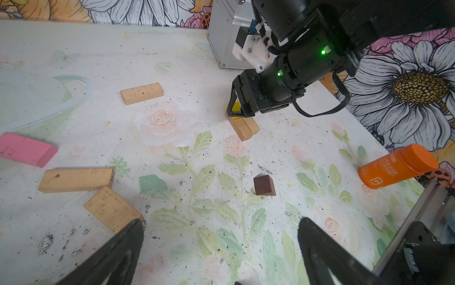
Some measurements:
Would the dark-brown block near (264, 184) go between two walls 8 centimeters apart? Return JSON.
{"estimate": true}

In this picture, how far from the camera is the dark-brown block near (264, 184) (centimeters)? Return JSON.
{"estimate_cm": 28.2}

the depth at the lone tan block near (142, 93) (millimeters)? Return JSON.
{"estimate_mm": 316}

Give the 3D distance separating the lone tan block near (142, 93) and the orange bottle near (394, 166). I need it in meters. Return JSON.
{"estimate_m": 0.517}

